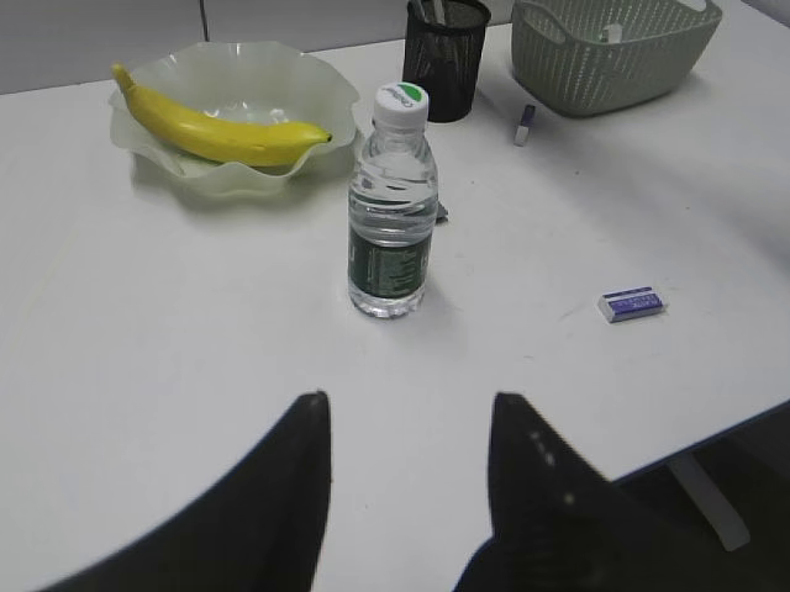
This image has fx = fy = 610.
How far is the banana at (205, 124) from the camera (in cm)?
52.3
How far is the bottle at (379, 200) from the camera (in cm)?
39.1
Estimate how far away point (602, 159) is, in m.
0.609
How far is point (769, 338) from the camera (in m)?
0.464
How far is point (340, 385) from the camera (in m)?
0.412
